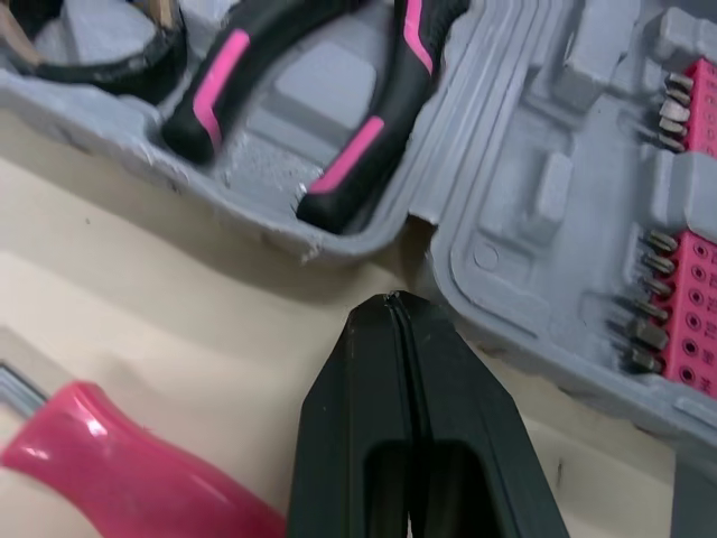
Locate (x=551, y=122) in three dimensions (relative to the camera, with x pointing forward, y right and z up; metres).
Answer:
(0.131, 0.058, 0.044)

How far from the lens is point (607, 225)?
124 millimetres

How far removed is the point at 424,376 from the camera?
65 mm

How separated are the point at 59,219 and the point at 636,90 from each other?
172 mm

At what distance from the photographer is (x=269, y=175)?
0.356 ft

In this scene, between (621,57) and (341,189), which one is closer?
(341,189)

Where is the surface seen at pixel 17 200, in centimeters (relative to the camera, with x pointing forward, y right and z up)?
(10.6, -8.2, 1.7)

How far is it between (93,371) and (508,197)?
10.9 centimetres

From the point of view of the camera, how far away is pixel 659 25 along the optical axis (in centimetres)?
14.6

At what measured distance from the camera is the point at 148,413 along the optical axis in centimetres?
9.8

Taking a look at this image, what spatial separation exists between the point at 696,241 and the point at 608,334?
35mm

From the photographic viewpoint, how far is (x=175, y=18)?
10.3cm

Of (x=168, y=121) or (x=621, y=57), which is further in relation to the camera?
(x=621, y=57)

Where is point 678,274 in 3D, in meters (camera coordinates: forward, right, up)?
(0.112, 0.083, -0.001)

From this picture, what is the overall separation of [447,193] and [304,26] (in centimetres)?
5.9

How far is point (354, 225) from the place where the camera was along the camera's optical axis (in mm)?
105

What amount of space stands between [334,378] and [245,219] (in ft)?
0.13

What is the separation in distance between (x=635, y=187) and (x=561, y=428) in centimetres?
7.4

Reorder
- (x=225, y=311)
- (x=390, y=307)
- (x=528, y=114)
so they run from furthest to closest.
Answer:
1. (x=528, y=114)
2. (x=225, y=311)
3. (x=390, y=307)

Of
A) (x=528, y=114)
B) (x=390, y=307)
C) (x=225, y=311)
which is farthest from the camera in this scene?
(x=528, y=114)

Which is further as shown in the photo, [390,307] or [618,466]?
[618,466]

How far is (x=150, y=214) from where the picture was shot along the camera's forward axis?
111mm

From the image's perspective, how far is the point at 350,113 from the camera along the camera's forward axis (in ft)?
0.38
